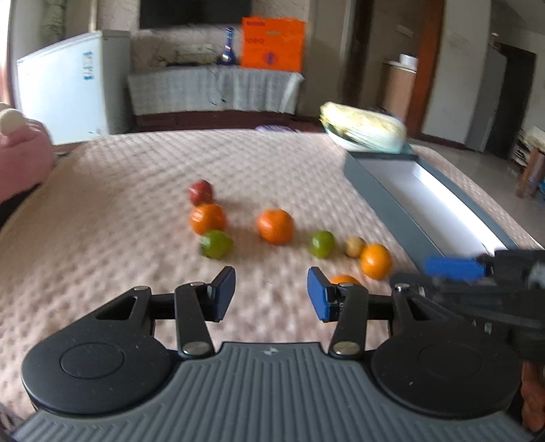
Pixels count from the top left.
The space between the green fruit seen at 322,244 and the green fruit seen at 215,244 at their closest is 77 millimetres.
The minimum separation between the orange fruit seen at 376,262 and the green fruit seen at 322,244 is 29 millimetres.
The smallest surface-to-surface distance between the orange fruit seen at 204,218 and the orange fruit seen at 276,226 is 34 millimetres.
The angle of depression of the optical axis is 38 deg.
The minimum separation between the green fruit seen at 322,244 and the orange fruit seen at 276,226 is 19 millimetres.
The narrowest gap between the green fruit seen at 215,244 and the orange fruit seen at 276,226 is 31 millimetres.
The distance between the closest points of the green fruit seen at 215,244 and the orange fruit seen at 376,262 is 128 millimetres.
